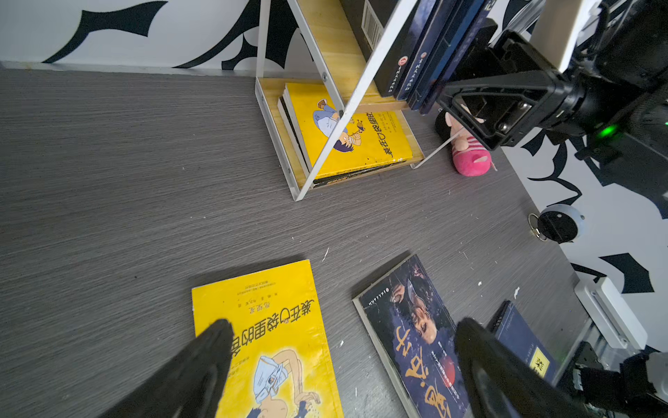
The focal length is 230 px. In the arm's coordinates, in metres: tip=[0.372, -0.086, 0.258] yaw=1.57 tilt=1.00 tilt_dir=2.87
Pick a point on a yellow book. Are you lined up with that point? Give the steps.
Yellow book: pixel (372, 144)
Where the gripper would land if lowered straight down: (268, 332)
Offset right in the image ≈ 0.132 m
Offset up in the image ≈ 0.269 m
Image right, in the arm's axes = (cos(yaw), sin(yaw)) = (cos(1.57), sin(1.57)) = (0.001, 1.000)
Image up, in the arm's axes = (-sin(yaw), cos(yaw)) = (-1.000, 0.001)
Move = offset right · image right + offset up · image up = 0.132 · (0.001, 1.000) + 0.269 · (-1.000, 0.001) = (-0.269, 0.132) m
Target = tip + move = (0.372, -0.086) + (-0.269, 0.132) = (0.103, 0.046) m
Distance to move = √((-0.269)² + 0.132²) = 0.300 m
Lined up (within 0.02 m)? 0.300 ≥ 0.02, so no
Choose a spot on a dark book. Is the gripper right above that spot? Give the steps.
Dark book: pixel (446, 53)
Where the gripper would land if lowered straight down: (268, 332)
Offset right in the image ≈ 0.080 m
Offset up in the image ≈ 0.181 m
Image right, in the arm's axes = (cos(yaw), sin(yaw)) = (cos(1.57), sin(1.57)) = (0.001, 1.000)
Image up, in the arm's axes = (-sin(yaw), cos(yaw)) = (-1.000, 0.001)
Move = offset right · image right + offset up · image up = 0.080 · (0.001, 1.000) + 0.181 · (-1.000, 0.001) = (-0.181, 0.080) m
Target = tip + move = (0.372, -0.086) + (-0.181, 0.080) = (0.191, -0.006) m
Distance to move = √((-0.181)² + 0.080²) = 0.198 m
Lined up (within 0.02 m)? 0.198 ≥ 0.02, so no
